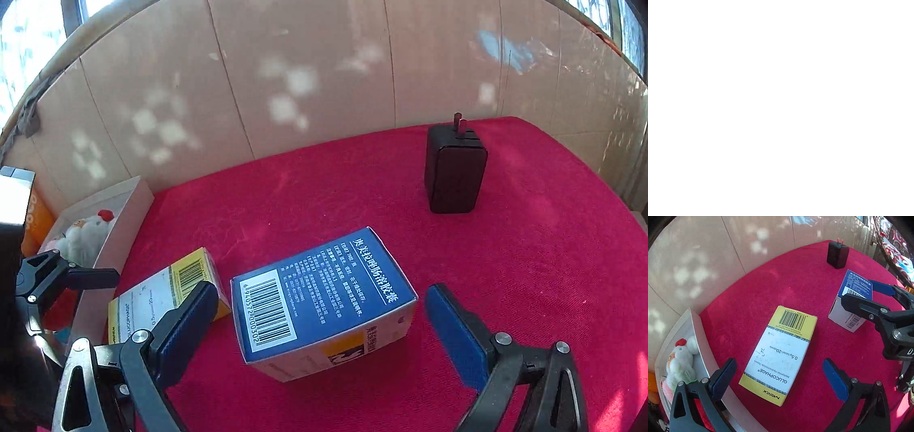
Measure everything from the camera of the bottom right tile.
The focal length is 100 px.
Input: Verify: width of the yellow Glucophage box at (x=779, y=355) > 3 inches?
Output: No.
Input: If I'm looking through this camera, how far away is the white tray at (x=702, y=348)?
Output: About 4.6 inches.
Input: How far is the yellow Glucophage box at (x=779, y=355) from where the picture was taken?
Output: About 4.3 inches.
